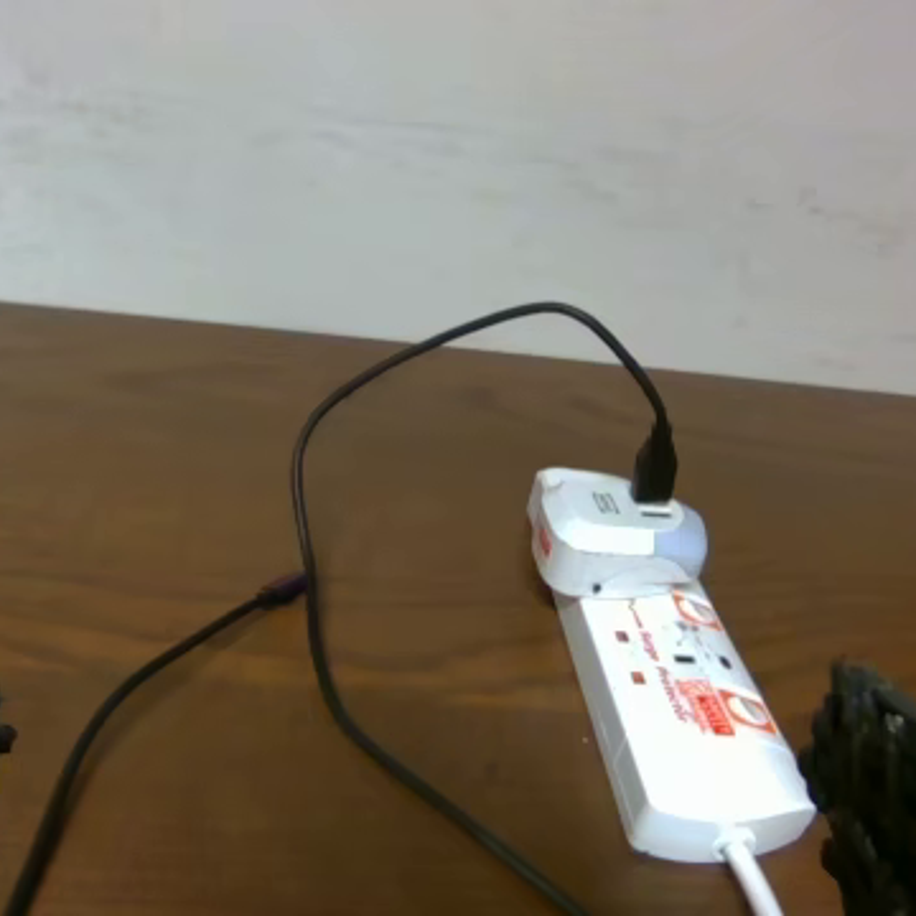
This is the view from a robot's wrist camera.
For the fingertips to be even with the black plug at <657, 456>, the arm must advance 251 mm.
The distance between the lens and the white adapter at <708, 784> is 273 mm.
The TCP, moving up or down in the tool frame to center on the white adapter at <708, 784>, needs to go 142 mm down.
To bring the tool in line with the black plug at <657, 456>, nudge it right.
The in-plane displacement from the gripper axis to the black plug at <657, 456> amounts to 117 mm right and 77 mm down.
